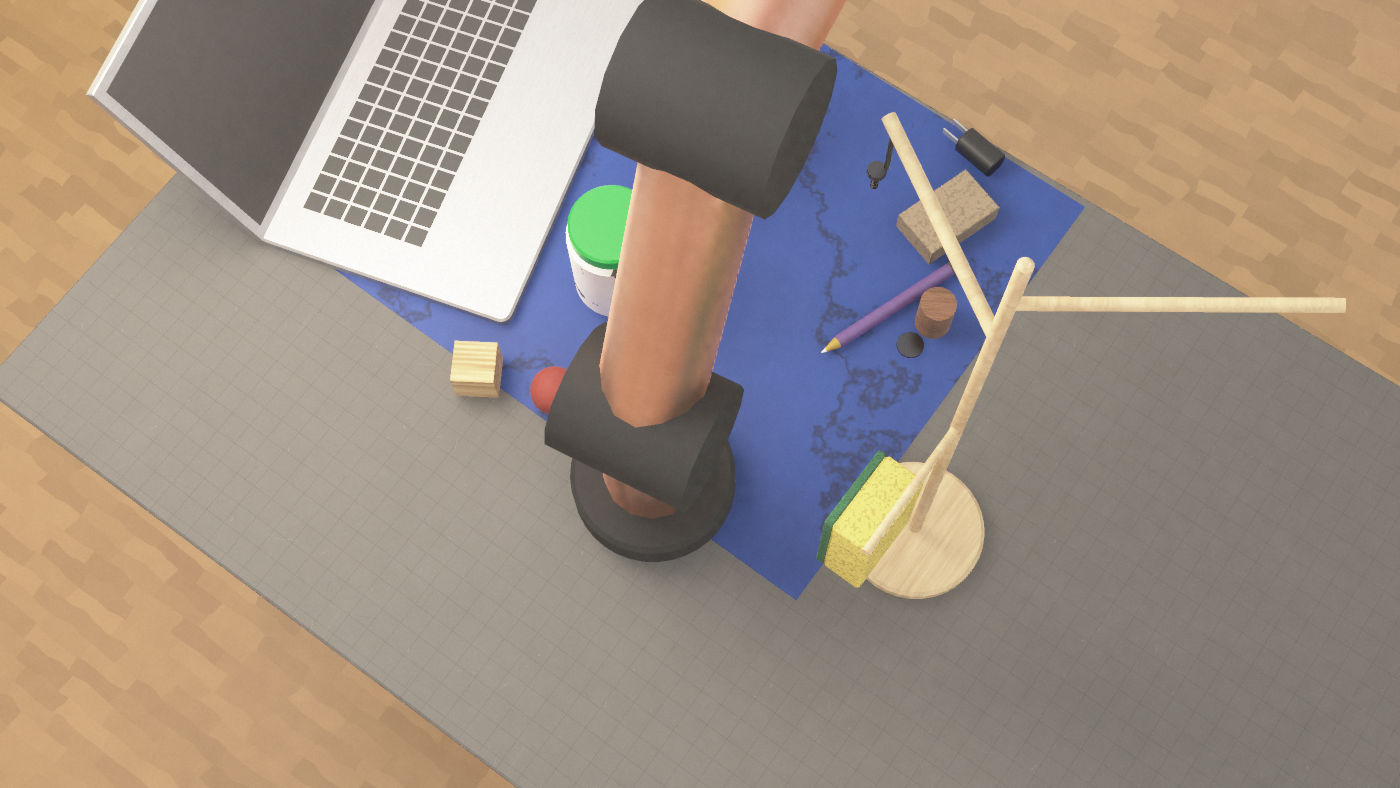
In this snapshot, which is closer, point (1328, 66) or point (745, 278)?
point (745, 278)

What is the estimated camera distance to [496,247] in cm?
137.2

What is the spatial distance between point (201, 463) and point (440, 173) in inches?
12.53

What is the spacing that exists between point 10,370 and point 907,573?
30.15 inches

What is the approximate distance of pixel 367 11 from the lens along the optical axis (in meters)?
1.442

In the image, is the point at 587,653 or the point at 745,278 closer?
the point at 587,653

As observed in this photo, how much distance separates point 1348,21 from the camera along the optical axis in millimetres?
2468

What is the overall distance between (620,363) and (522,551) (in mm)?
280

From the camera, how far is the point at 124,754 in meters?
2.114

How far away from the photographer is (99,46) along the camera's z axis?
2.484m

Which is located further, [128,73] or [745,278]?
[745,278]

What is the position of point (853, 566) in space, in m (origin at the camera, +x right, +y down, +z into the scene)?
(0.102, 0.114, 1.067)

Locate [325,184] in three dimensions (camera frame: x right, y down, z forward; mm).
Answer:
(-324, -182, 1394)

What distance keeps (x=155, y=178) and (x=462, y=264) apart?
4.011ft

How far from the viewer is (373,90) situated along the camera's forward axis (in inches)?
56.12

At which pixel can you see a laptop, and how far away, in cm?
(375, 127), 141.4 cm

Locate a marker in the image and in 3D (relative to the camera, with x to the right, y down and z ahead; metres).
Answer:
[890, 307], at (0.160, -0.073, 1.349)

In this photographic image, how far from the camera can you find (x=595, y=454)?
1123 millimetres

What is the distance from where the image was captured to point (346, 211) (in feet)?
4.547
